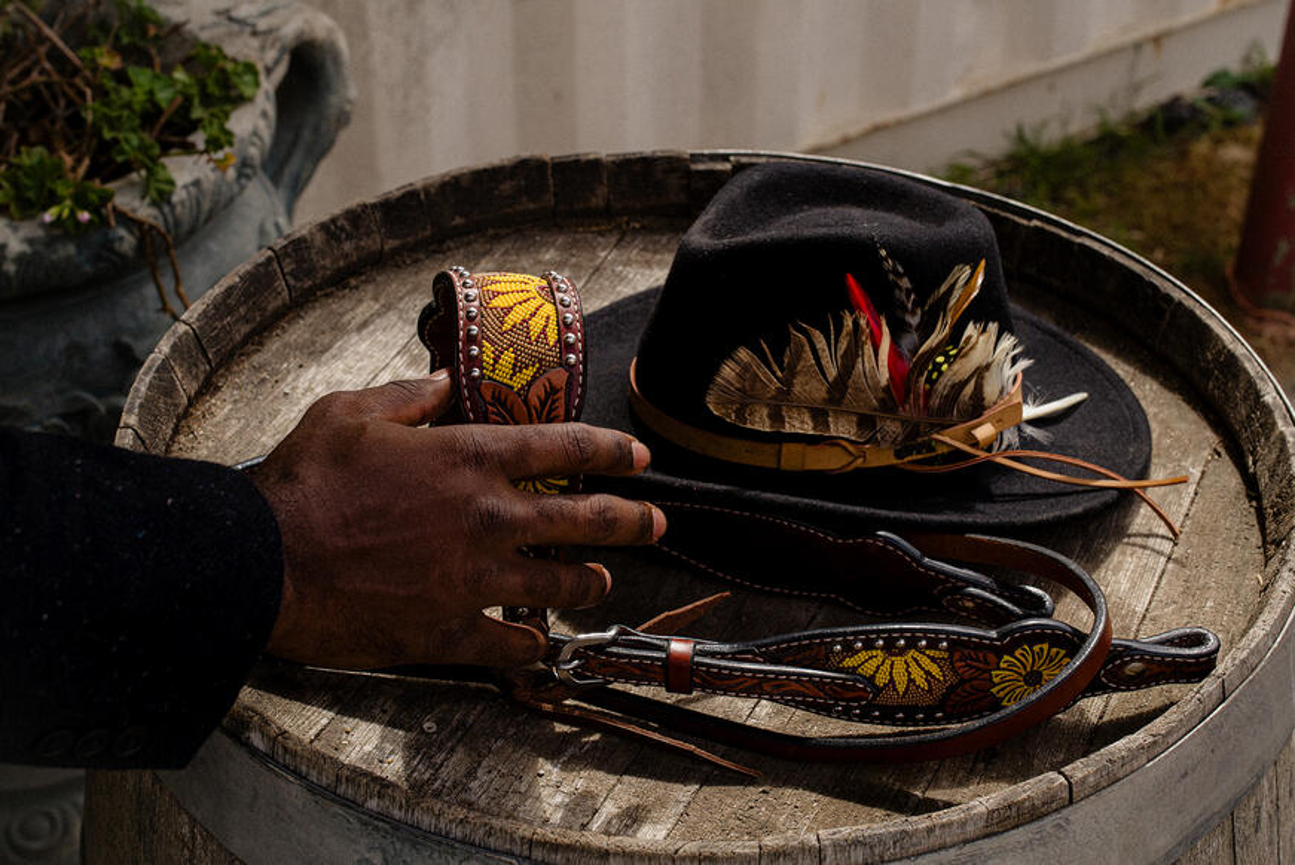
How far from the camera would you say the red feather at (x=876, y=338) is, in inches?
39 inches.
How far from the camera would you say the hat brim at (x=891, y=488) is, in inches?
41 inches.
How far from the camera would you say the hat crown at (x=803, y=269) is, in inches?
39 inches.
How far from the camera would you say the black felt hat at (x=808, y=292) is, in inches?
39 inches.
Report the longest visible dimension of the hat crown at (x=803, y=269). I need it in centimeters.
19 centimeters.
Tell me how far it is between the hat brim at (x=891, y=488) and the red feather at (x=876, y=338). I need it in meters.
0.09 meters.
